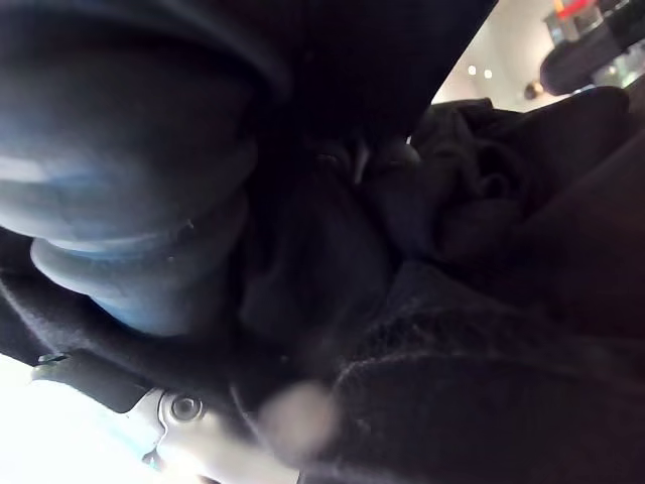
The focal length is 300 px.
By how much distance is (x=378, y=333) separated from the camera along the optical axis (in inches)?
2.66

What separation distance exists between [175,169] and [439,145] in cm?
9.0

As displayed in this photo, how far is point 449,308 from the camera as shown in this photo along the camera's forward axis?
0.063 m

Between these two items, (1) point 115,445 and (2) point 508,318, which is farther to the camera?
(1) point 115,445

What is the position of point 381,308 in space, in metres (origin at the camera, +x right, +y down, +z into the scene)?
(0.017, 0.013, 0.074)

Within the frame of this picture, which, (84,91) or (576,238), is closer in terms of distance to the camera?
(84,91)

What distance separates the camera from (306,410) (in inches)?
2.92

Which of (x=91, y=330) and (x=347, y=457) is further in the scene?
(x=91, y=330)

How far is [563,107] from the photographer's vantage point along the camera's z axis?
10.8 centimetres

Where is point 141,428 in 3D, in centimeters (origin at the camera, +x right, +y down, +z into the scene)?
(-4.7, 4.7, 8.4)

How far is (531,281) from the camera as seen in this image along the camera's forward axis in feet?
0.260

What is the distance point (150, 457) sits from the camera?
86mm

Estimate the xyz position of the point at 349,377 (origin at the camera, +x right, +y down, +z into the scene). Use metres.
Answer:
(0.007, 0.025, 0.063)

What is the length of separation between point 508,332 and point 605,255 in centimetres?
4.0

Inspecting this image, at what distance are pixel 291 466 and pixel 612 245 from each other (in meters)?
0.093

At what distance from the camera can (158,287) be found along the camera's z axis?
69 millimetres

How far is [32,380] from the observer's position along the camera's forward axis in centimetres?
8.3

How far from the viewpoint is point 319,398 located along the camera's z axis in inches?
2.96

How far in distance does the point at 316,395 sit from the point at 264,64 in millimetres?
75
